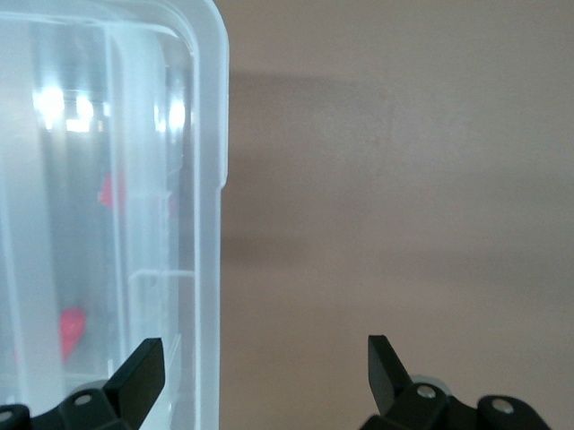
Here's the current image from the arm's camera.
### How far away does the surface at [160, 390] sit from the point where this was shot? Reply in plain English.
145 millimetres, roughly.

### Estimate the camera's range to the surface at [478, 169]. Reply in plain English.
It's 375 millimetres away.

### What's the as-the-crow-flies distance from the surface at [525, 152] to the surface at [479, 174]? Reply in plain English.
Estimated: 54 millimetres.

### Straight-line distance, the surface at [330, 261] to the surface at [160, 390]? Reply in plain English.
Close to 264 millimetres.

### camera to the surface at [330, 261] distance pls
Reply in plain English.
Approximately 388 millimetres.

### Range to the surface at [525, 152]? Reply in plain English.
Its depth is about 373 millimetres.

